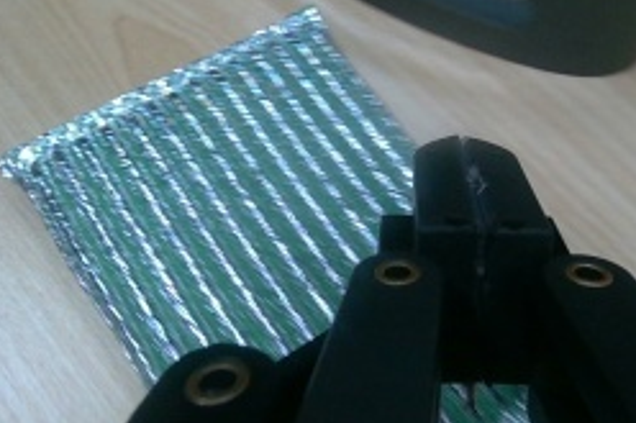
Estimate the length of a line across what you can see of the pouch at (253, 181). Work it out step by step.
Physical size ≈ 9.2 cm
Edges: (91, 292), (377, 97)
Apparent size = √((377 - 91)² + (292 - 97)²) = 346 px
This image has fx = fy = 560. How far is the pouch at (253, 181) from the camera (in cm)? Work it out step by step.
Depth = focal length · physical size / apparent size = 560 · 9.2 / 346 = 14.9 cm
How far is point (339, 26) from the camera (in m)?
0.183
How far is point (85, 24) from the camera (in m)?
0.173
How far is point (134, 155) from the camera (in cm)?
15.3
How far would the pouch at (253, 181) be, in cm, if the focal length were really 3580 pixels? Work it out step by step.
Depth = focal length · physical size / apparent size = 3580 · 9.2 / 346 = 95.2 cm
